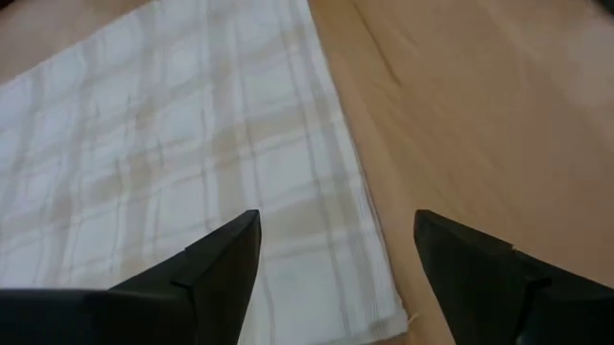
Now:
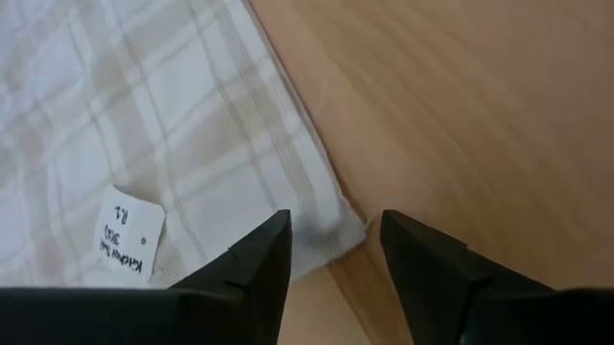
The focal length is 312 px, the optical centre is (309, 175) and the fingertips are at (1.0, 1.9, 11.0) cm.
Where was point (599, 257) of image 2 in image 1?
out of view
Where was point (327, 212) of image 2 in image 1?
[383, 303]
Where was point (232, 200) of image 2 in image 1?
[306, 272]
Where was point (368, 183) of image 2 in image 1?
[418, 289]
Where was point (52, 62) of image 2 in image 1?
[178, 118]
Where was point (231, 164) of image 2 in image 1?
[311, 243]
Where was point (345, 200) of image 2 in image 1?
[399, 298]
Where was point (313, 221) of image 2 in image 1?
[371, 309]
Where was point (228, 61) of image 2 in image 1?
[326, 166]
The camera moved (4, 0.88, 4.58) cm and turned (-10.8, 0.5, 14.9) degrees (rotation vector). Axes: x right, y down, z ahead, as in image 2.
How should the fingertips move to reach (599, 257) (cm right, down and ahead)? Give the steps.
Match in image 1: out of view, so can't triangulate
Estimated depth ~ 9.1 cm
Right of the camera = (x - centre x) * depth / focal length = (599 - 309) * 9.1 / 312 = 8.5 cm
Down from the camera = (y - centre y) * depth / focal length = (257 - 175) * 9.1 / 312 = 2.4 cm
Offset = (right, down, depth) - fingertips = (8.5, 2.4, 9.1) - (1.0, 1.9, 11.0) = (7.5, 0.5, -1.9) cm
Between the fingers? no
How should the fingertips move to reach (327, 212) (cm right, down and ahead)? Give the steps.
Match in image 1: (383, 303)
Lens distortion: small
Without the rotation = (383, 303) rotated by (10.8, -0.5, -14.9) degrees = (398, 218)
Shift in x = 398 - 327 = 71 px
Pixels from centre = 398 - 309 = 89 px
Depth = (focal length * move right - pixels from centre * move ahead) / shift = (312 * 4 - 89 * 4.58) / 71 = (1248 - 407.62) / 71 = 840.38 / 71 = 11.8 cm
Right of the camera = (x - centre x) * depth / focal length = (327 - 309) * 11.8 / 312 = 0.7 cm
Down from the camera = (y - centre y) * depth / focal length = (212 - 175) * 11.8 / 312 = 1.4 cm
Offset = (right, down, depth) - fingertips = (0.7, 1.4, 11.8) - (1.0, 1.9, 11.0) = (-0.3, -0.5, 0.8) cm
Between the fingers? maybe
